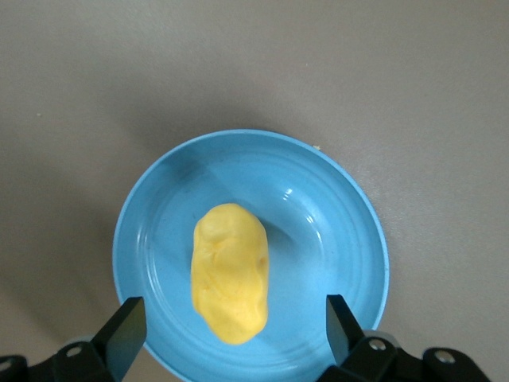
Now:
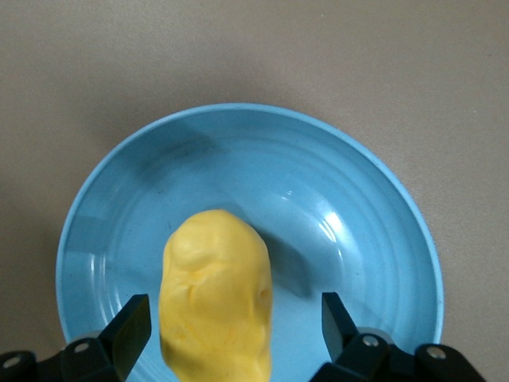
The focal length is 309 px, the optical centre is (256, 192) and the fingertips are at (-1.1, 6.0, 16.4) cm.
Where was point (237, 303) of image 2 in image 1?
[244, 265]
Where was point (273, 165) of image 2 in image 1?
[271, 172]
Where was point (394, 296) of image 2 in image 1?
[358, 267]
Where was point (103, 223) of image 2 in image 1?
[146, 214]
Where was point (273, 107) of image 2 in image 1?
[271, 133]
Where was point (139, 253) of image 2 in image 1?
[171, 236]
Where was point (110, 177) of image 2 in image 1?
[153, 181]
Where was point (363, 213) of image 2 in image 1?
[336, 207]
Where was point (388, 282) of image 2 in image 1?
[354, 258]
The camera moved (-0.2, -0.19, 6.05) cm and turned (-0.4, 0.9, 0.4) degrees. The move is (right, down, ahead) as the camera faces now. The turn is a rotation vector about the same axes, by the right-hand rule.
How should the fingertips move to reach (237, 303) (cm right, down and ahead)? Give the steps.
In image 1: (244, 265)
Lens distortion: small
With the camera's turn undone = (244, 265) rotated by (0.4, -0.9, -0.4) degrees = (240, 263)
Disparity in y = 263 − 303 = -40 px
Pixels from centre = 263 − 192 = 71 px
Depth = (focal length × move down − pixels from centre × move ahead) ÷ disparity = (309 × (-0.19) − 71 × 6.05) ÷ (-40) = (-58.71 − 429.55) ÷ (-40) = -488.26 ÷ (-40) = 12.2 cm
Right of the camera = (x − centre x) × depth ÷ focal length = (237 − 256) × 12.2 ÷ 309 = -0.8 cm
Down from the camera = (y − centre y) × depth ÷ focal length = (303 − 192) × 12.2 ÷ 309 = 4.4 cm
From the fingertips = (right, down, depth) − fingertips = (-0.8, 4.4, 12.2) − (-1.1, 6.0, 16.4) = (0.3, -1.6, -4.2) cm
Between the fingers? no
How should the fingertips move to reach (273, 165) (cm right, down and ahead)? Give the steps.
In image 1: (271, 172)
Lens distortion: small
With the camera's turn undone = (271, 172) rotated by (0.4, -0.9, -0.4) degrees = (266, 170)
Disparity in x = 266 − 273 = -7 px, too small to triangulate
Estimated depth ≈ 15.8 cm
Right of the camera = (x − centre x) × depth ÷ focal length = (273 − 256) × 15.8 ÷ 309 = 0.9 cm
Down from the camera = (y − centre y) × depth ÷ focal length = (165 − 192) × 15.8 ÷ 309 = -1.4 cm
From the fingertips = (right, down, depth) − fingertips = (0.9, -1.4, 15.8) − (-1.1, 6.0, 16.4) = (2.0, -7.4, -0.6) cm
Between the fingers? no
